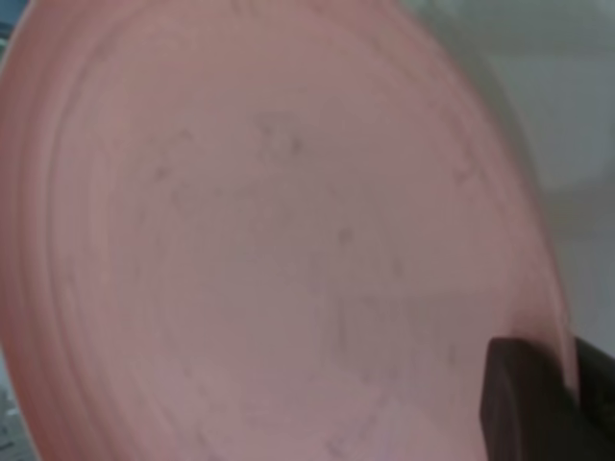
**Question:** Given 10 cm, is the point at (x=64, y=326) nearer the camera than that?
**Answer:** no

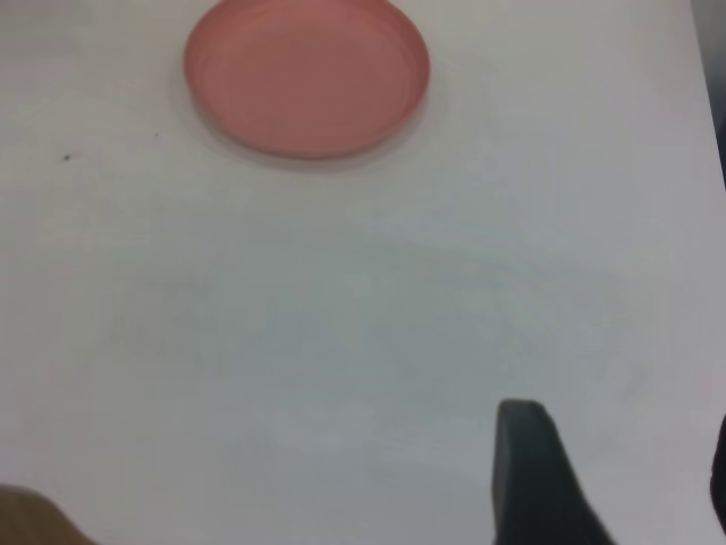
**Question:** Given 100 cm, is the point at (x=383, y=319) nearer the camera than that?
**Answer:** yes

